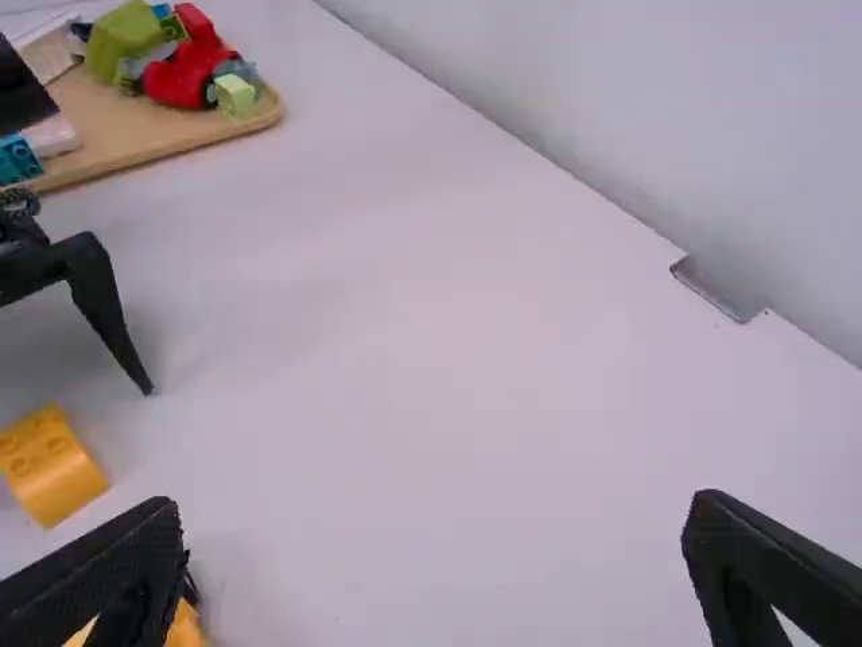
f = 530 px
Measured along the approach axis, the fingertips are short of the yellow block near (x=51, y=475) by 4.7 in.
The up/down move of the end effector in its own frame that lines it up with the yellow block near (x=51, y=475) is 3.8 in down.
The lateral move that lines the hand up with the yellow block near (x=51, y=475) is 7.1 in to the left.
